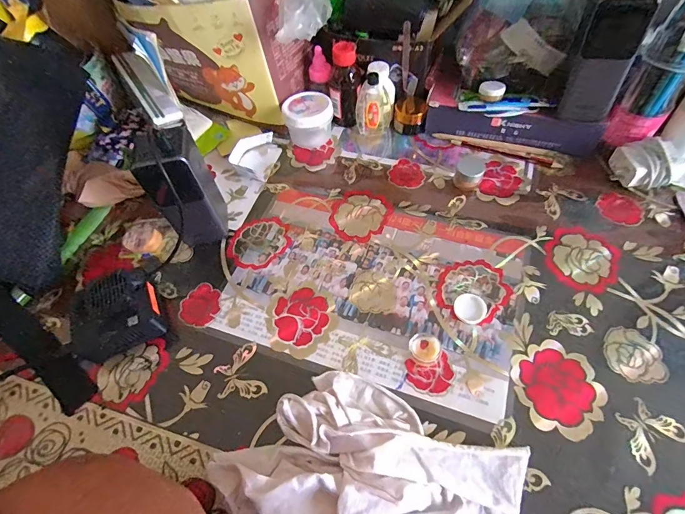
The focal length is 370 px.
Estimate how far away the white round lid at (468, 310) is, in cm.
37.8
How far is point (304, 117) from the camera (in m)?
0.49
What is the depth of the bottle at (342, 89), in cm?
50.5
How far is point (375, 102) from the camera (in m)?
0.48
